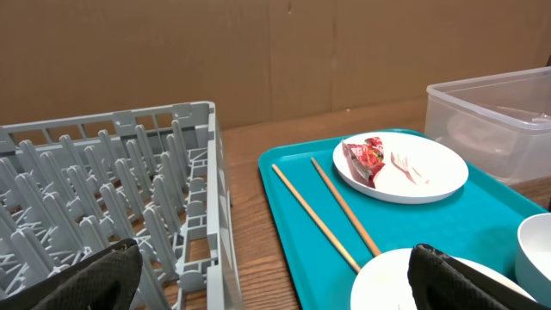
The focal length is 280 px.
A hand reaching in from which edge of the photo is more likely to knock the bowl located at [532, 263], right or left?
Answer:
right
If you cut the photo in half but wanted to keep the part of the round white plate located at [442, 164], which half would you throw away, left or right?
Answer:
left
